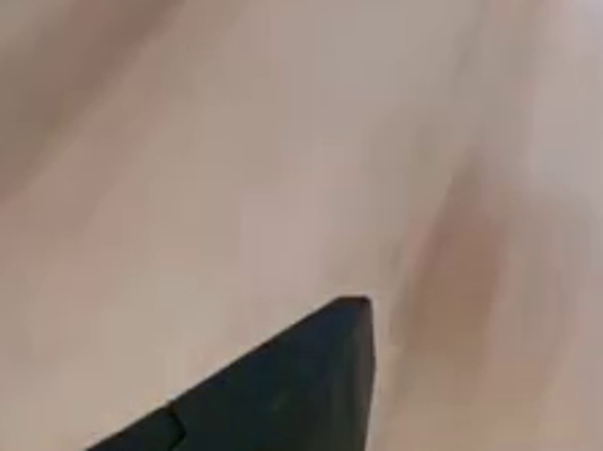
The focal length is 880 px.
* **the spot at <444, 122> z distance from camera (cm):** 30
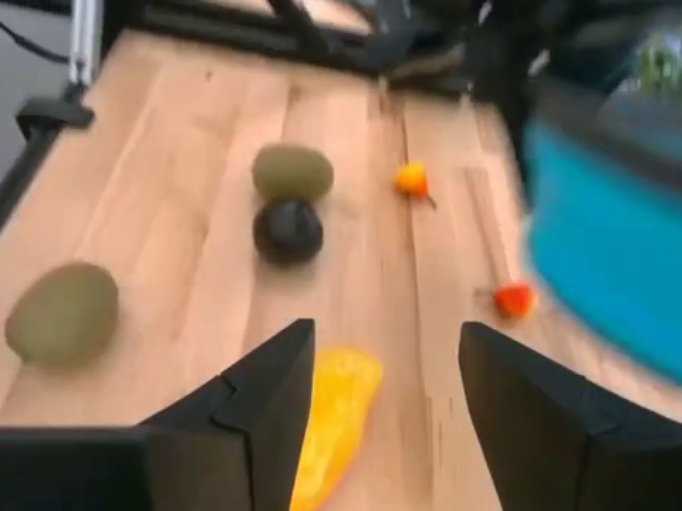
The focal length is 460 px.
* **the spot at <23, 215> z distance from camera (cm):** 37
